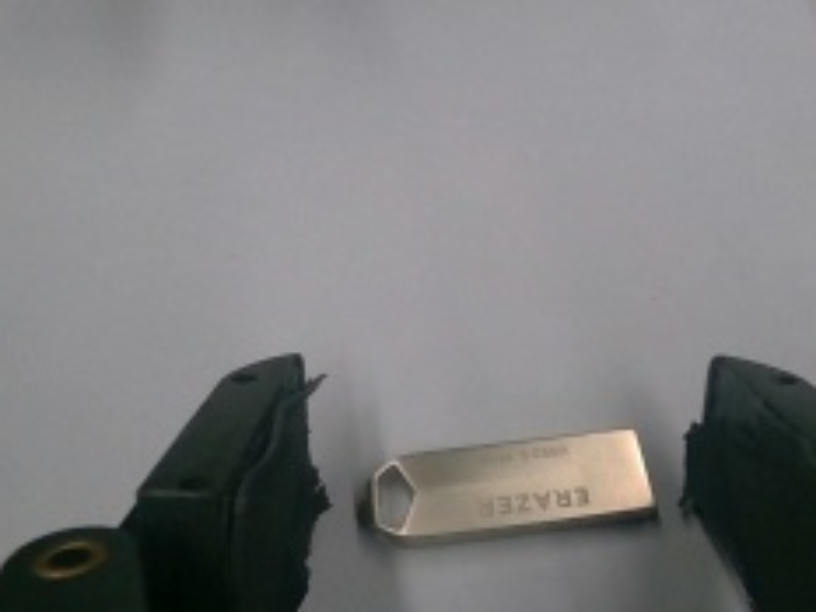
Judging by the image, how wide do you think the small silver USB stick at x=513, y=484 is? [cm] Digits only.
1.2

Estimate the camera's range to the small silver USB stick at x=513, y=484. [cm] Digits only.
10.6

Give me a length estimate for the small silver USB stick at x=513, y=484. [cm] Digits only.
3.9

